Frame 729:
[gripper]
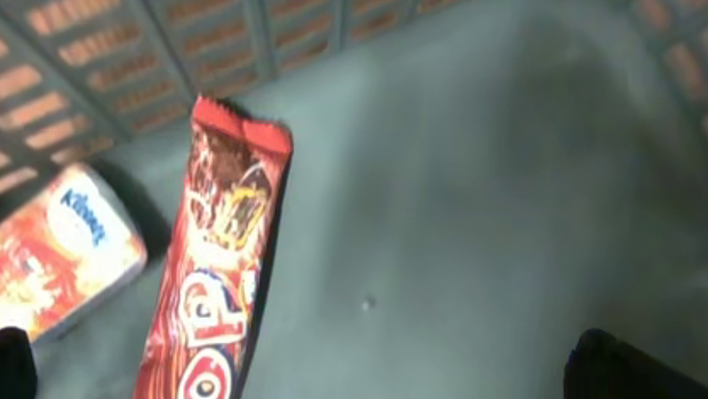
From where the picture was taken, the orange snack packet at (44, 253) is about 8.7 in away.
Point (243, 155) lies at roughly 9.7 in from the camera.
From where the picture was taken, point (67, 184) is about 9.0 in away.
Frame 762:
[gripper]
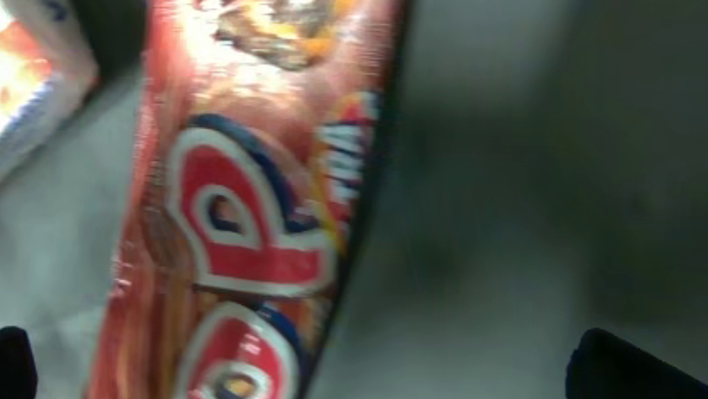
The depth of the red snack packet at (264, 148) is 3.5 in.
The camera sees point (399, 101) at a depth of 4.2 in.
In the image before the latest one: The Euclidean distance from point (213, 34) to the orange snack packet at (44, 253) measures 4.6 in.
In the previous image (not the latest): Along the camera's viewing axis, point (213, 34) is 7.8 in out.
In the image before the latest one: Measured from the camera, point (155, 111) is 9.2 in away.
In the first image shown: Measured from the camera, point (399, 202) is 10.8 in away.
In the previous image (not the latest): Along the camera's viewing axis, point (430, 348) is 10.5 in out.
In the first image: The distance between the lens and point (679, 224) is 11.2 in.
